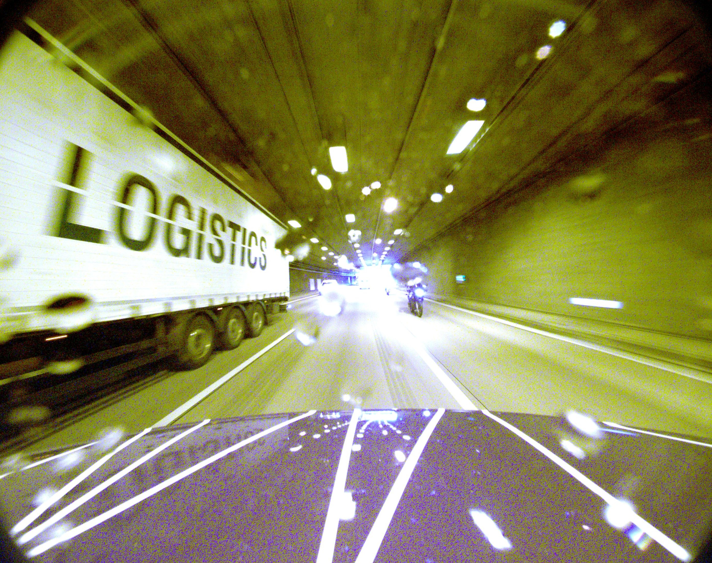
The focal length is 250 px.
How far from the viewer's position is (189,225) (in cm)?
433

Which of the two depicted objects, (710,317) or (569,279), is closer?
(710,317)

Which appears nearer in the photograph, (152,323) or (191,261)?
(152,323)

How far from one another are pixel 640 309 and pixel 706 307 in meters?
1.12

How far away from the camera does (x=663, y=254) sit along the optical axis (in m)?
5.22

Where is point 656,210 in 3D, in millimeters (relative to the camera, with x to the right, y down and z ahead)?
(6328, -1567, 5299)

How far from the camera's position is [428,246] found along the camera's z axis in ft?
78.7

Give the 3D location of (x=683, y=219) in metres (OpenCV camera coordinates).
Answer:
(6.36, -1.26, 4.87)

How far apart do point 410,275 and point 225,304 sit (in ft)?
104

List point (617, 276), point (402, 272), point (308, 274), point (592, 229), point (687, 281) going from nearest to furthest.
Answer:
point (687, 281)
point (617, 276)
point (592, 229)
point (308, 274)
point (402, 272)

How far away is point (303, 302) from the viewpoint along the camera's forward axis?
810 inches

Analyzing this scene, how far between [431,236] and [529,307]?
12.0 m

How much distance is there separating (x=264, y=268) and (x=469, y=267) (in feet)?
38.5

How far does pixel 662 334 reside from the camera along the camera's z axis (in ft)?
17.5

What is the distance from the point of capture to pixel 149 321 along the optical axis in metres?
3.48

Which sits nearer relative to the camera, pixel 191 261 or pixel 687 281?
pixel 191 261

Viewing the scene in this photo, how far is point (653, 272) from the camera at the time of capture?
5407mm

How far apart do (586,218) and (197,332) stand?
9.95 meters

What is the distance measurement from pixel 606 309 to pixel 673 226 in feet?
7.78

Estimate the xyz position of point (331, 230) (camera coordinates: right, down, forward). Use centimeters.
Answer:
(-171, -353, 1651)

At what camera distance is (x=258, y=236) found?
24.2 feet

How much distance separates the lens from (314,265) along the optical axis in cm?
4664

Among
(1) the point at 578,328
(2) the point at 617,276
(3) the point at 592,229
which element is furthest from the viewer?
(1) the point at 578,328
